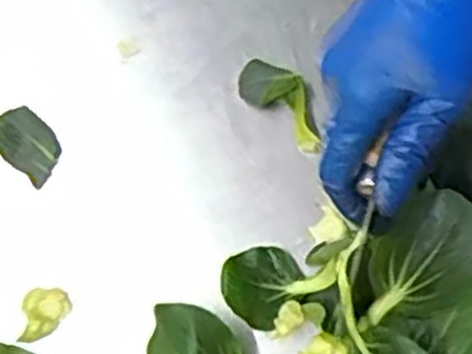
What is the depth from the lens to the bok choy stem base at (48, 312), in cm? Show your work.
Opposite edges: (39, 288), (39, 340)
Actual size across the view ≈ 2.8 cm
Size in the image = 340 - 288 = 52 px
Focal length ≈ 820 px
Depth = focal length × actual size / size in the image = 820 × 2.8 / 52 = 44.2 cm
